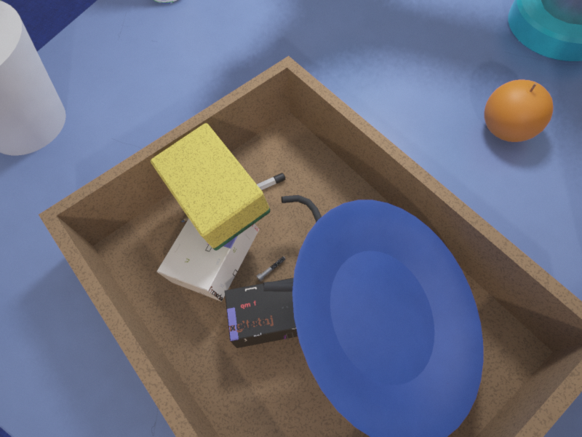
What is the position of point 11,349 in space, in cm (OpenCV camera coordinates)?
(-27.1, 12.7, 40.4)

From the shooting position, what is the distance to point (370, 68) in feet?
1.801

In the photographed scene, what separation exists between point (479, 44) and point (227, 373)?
0.519 metres

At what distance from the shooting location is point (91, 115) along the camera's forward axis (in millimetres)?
533

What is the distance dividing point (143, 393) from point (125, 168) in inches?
8.31

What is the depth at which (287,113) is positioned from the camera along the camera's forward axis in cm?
51.7

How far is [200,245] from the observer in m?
0.402

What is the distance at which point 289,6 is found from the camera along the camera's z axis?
60.9 centimetres

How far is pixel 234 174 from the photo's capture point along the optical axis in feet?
1.224

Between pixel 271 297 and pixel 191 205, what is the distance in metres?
0.108

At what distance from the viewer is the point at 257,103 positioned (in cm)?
46.4

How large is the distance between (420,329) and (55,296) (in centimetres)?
35.7

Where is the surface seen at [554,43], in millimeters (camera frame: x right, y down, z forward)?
(330, -219, 521)

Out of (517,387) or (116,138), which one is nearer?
(517,387)

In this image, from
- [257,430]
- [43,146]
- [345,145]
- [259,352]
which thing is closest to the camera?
[257,430]

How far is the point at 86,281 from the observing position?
35.3 cm

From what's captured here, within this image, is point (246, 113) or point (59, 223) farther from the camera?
point (246, 113)
